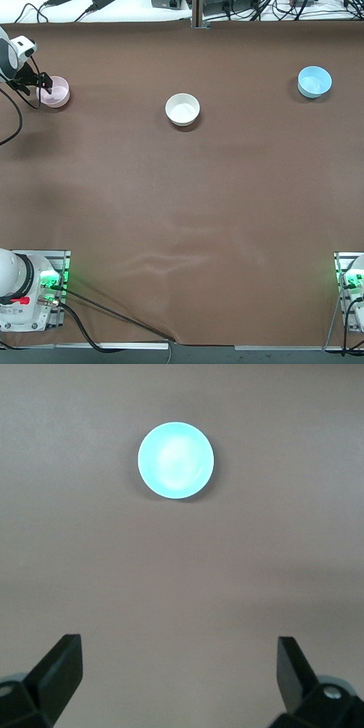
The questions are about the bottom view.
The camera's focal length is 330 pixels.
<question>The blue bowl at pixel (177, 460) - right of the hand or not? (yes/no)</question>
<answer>no</answer>
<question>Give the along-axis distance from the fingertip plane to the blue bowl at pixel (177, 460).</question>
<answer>0.419 m</answer>
